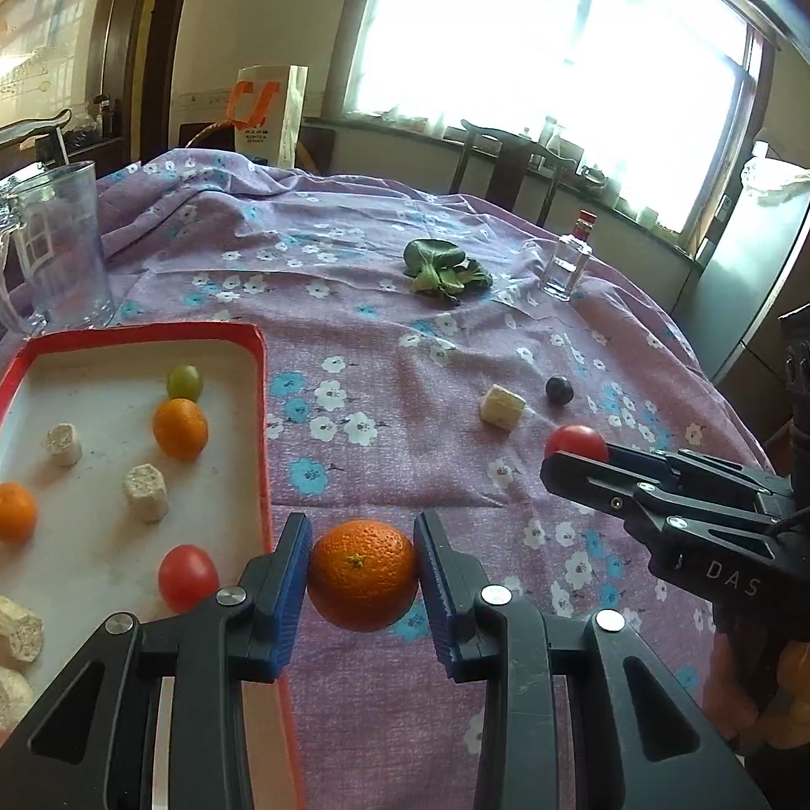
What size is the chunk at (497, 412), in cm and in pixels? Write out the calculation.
Actual size: about 2.9 cm
Endpoints: (491, 425), (510, 391)
Size in the image = sqrt((510 - 491)^2 + (425 - 391)^2) = 39 px
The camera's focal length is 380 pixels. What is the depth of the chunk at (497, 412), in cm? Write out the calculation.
Depth = focal length * actual size / size in the image = 380 * 2.9 / 39 = 28.3 cm
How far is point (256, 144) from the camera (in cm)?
62.3
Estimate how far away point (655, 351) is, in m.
0.38
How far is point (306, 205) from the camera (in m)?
0.50
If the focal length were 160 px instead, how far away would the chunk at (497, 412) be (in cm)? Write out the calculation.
Depth = focal length * actual size / size in the image = 160 * 2.9 / 39 = 11.9 cm
